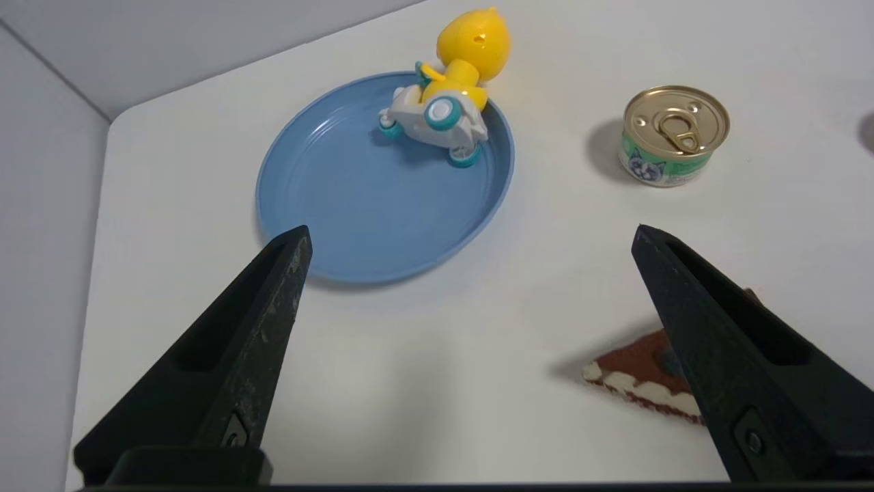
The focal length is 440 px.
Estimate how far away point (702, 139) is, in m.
0.284
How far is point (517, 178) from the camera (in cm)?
33.4
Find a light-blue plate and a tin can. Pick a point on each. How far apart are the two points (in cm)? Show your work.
Light-blue plate: at (392, 207), depth ~ 33.7 cm
Tin can: at (678, 124), depth ~ 29.3 cm
Offset across the image ~ 20.2 cm
Depth offset = 33.7 - 29.3 = 4.4 cm
Straight-line distance = sqrt(offset across the image**2 + depth offset**2) = sqrt(20.2**2 + 4.4**2) = 20.7 cm
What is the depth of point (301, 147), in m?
0.373
